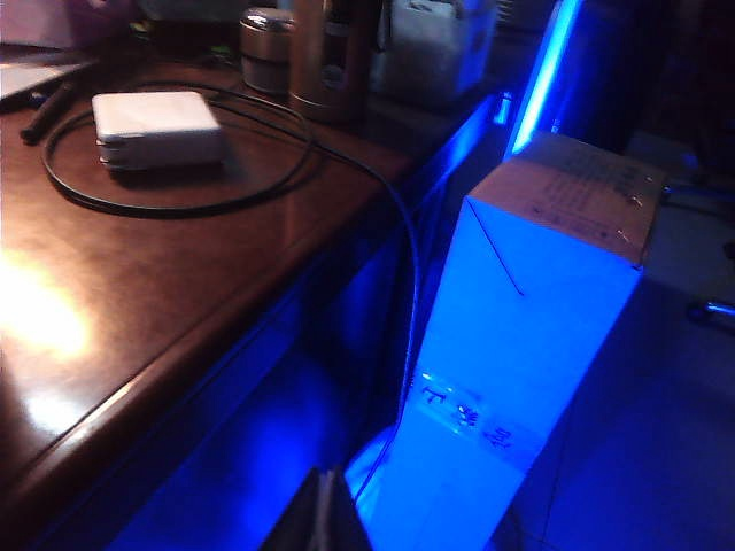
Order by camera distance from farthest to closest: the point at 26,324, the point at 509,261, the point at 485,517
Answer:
the point at 485,517 > the point at 509,261 > the point at 26,324

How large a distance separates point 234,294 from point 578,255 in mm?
198

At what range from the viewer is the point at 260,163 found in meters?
0.392

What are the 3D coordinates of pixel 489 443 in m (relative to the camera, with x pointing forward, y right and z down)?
(0.420, 0.093, 0.136)

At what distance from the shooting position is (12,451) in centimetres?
19.1

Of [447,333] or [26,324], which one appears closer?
[26,324]

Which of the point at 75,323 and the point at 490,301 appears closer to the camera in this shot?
the point at 75,323

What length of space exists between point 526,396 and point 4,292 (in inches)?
12.84

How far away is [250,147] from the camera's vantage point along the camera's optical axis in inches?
16.20

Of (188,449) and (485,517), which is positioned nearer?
(188,449)

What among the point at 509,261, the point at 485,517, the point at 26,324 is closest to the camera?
the point at 26,324

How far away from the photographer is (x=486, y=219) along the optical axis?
328 mm

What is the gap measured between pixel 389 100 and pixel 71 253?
35.9cm

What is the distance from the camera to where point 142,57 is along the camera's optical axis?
533 millimetres

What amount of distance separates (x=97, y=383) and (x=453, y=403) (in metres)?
0.273

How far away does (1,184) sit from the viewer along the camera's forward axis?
327 millimetres

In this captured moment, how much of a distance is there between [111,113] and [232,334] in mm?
212

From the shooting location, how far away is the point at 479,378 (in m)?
0.392

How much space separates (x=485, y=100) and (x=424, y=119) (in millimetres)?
113

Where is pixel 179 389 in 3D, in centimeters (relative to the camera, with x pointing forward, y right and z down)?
(23.0, -8.5, 5.1)

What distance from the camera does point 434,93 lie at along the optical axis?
1.749 ft

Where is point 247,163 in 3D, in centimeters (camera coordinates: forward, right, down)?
(38.9, -9.4, -8.2)

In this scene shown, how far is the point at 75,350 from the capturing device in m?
0.232
